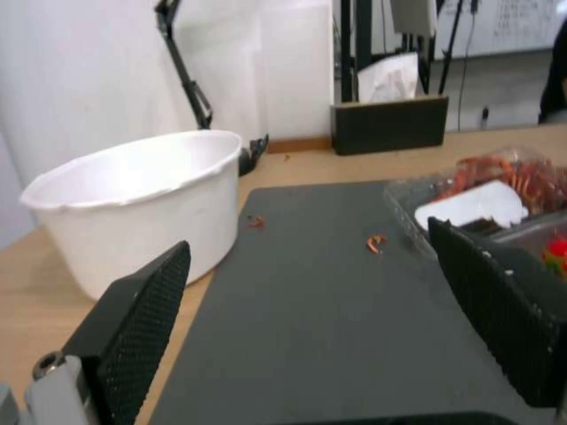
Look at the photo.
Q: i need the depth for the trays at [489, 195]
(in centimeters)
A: 31.9 centimeters.
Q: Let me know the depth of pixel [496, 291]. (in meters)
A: 0.081 meters.
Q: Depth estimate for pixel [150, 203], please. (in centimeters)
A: 24.8 centimeters.
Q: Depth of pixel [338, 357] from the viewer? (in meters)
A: 0.217 meters.
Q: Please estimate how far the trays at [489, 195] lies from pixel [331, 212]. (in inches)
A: 7.3 inches.
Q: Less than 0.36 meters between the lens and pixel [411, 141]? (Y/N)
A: N.
